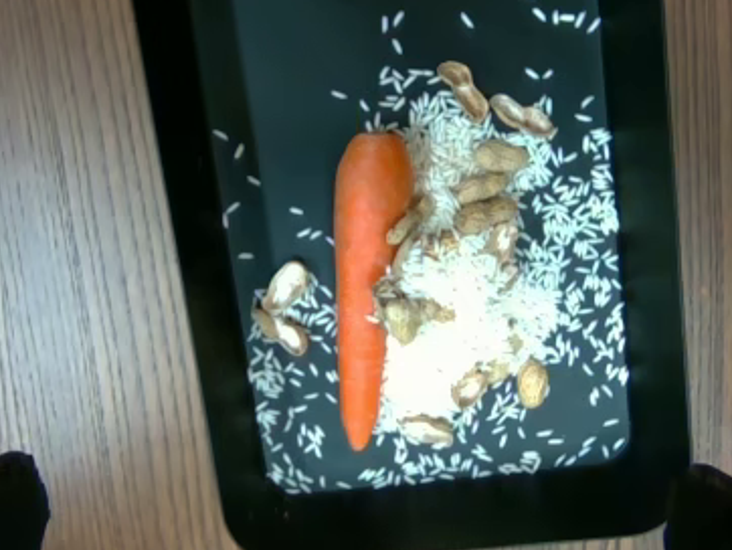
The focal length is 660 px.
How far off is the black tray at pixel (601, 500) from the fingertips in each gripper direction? right 11.0 cm, down 15.5 cm, forward 14.7 cm
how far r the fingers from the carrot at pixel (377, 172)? around 17.3 cm
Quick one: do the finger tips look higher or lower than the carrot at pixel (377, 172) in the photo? lower
